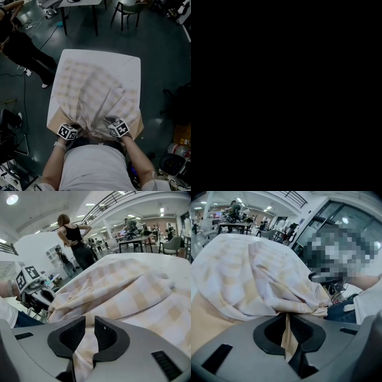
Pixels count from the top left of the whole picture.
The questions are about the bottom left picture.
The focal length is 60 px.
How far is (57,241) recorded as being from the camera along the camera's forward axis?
2778 mm

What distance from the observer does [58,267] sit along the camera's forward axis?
327.2 centimetres

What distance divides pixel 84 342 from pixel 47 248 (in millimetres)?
4325

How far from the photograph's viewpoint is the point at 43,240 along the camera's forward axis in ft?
7.241

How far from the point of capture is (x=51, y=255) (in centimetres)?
282.1

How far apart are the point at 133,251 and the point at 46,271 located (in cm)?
500.2

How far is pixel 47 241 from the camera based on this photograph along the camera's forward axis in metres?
2.397

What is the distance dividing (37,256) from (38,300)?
4.151 m

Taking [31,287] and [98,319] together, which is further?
[31,287]

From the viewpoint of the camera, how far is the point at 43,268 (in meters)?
2.765

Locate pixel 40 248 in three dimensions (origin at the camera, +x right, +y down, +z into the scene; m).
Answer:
(-3.006, -2.235, 2.292)

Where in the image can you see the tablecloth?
(138, 293)

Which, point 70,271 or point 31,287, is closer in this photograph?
point 31,287

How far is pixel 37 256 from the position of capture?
231.3 centimetres

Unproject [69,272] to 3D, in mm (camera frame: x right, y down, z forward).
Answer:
(-1518, -827, 3372)

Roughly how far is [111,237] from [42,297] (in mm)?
5675

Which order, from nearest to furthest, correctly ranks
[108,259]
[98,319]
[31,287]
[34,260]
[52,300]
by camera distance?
[98,319] → [31,287] → [52,300] → [108,259] → [34,260]

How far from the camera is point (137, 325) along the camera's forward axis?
4.86 inches
